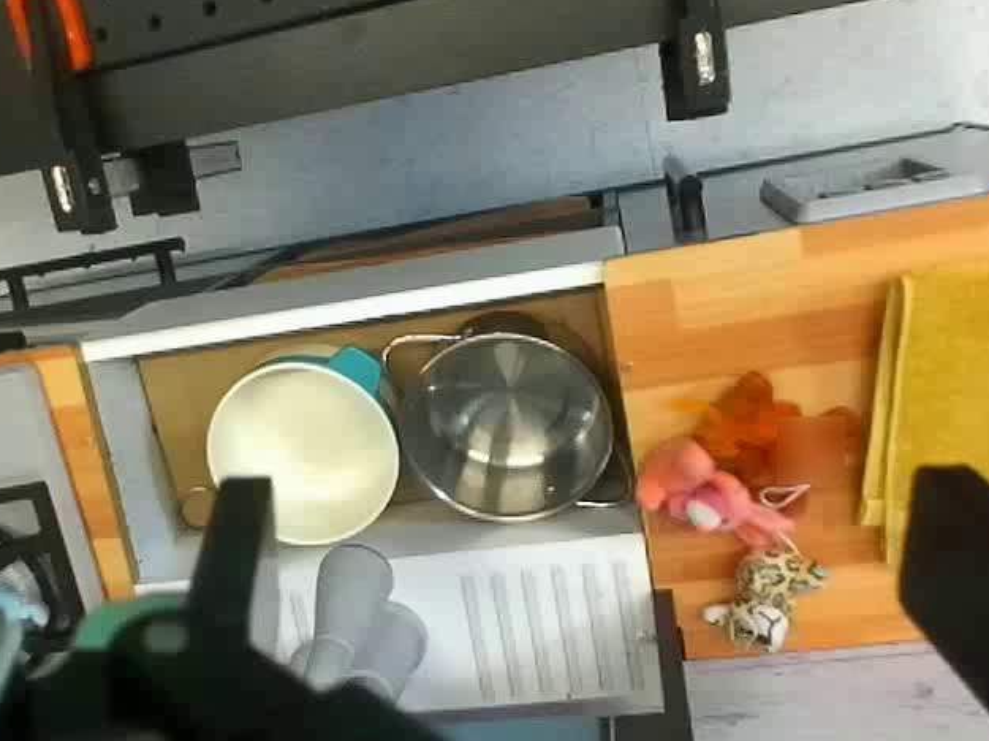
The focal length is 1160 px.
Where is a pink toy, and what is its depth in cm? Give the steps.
Location: (703, 499)
Opposite edges: (647, 456), (759, 549)
Size in the image = √((759 - 647)² + (549 - 456)²) = 146 px
True size ≈ 7.9 cm
Distance from the camera = focal length × true size / size in the image = 1160 × 7.9 / 146 = 62.8 cm
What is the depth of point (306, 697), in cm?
9.7
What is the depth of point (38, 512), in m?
0.737
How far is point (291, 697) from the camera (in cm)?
9.7
